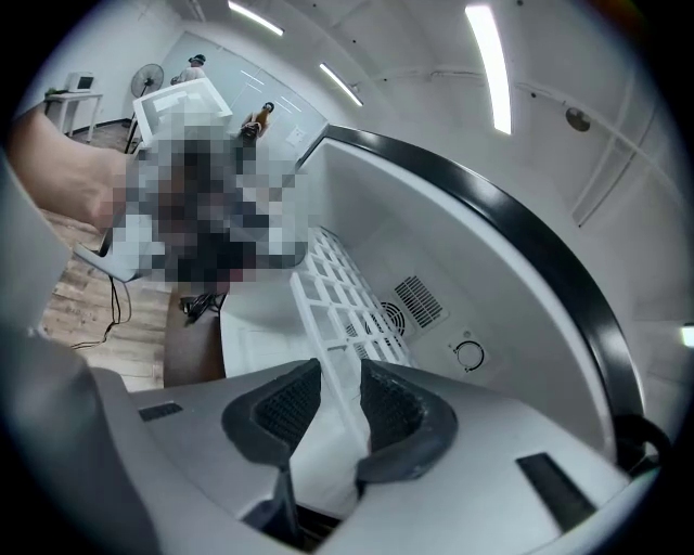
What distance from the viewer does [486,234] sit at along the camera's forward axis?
0.200ft

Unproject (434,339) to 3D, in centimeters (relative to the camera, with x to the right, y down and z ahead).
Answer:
(14.6, 9.9, 23.8)

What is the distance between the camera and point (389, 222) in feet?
1.07

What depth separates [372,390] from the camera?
0.295ft

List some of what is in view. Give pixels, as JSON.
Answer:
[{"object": "shelf", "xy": [345, 292]}]

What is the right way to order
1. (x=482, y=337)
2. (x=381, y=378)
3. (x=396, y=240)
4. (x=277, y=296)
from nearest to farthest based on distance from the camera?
(x=381, y=378) → (x=482, y=337) → (x=396, y=240) → (x=277, y=296)

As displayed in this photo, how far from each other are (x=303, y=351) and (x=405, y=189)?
1.375ft

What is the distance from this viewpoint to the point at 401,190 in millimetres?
112

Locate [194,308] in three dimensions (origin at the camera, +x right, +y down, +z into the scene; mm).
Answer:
(-367, 71, 313)

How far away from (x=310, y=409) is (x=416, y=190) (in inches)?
6.25

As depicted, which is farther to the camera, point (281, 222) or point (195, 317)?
point (195, 317)

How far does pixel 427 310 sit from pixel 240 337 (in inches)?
15.32

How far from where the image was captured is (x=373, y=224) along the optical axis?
321 millimetres

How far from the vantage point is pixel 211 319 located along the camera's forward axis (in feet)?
1.14

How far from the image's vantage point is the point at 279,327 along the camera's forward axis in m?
0.41

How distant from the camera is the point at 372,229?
0.33 m

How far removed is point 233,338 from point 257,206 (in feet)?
1.08

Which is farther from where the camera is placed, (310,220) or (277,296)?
(277,296)
